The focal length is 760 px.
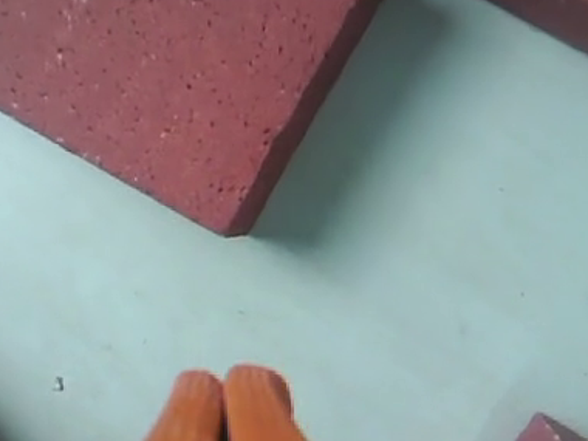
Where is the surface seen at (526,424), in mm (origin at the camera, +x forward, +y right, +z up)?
(290, 85, -75)

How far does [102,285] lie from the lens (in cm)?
31.6

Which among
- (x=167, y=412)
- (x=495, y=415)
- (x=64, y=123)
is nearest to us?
(x=167, y=412)

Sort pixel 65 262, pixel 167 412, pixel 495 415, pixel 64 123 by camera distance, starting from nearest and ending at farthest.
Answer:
pixel 167 412 → pixel 64 123 → pixel 495 415 → pixel 65 262

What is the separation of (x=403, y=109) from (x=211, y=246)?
0.307ft

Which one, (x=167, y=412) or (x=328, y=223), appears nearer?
(x=167, y=412)

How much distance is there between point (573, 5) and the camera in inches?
10.02

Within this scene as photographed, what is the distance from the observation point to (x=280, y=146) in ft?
0.894

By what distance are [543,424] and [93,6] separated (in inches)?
8.44

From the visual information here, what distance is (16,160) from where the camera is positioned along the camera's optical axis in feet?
1.061

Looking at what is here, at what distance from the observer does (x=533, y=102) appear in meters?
0.294

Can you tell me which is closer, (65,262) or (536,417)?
(536,417)

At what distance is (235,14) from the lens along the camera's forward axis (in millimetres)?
258

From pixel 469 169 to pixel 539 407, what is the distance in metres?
0.091

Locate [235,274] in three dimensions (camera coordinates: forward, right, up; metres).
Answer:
(0.308, -0.024, -0.022)

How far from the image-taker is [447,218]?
0.973 ft

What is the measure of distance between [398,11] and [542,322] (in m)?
0.129

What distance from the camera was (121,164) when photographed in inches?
10.35

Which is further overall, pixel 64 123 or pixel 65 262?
pixel 65 262

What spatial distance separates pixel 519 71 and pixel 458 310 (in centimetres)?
9.2

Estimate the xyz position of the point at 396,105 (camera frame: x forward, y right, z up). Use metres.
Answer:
(0.300, 0.040, 0.044)

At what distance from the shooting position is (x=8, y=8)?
0.270 m

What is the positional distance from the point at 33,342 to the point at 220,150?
13.1cm
